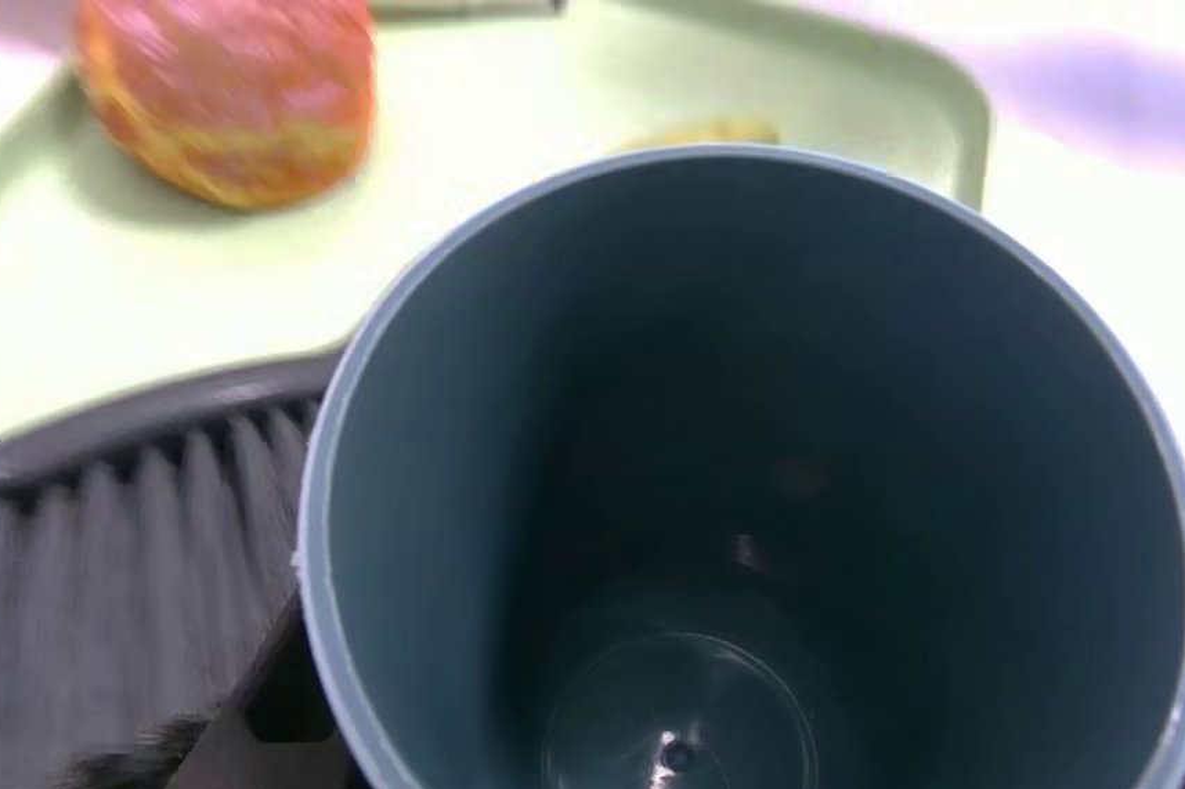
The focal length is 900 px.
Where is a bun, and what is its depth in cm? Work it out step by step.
Pixel: (231, 96)
Endpoints: (91, 105), (375, 105)
Span in pixels = 375 - 91 = 284 px
Physical span ≈ 7.0 cm
Distance = focal length · physical span / span in pixels = 900 · 7.0 / 284 = 22.2 cm
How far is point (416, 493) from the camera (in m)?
0.090
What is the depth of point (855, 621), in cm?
13.7
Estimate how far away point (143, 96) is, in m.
0.214
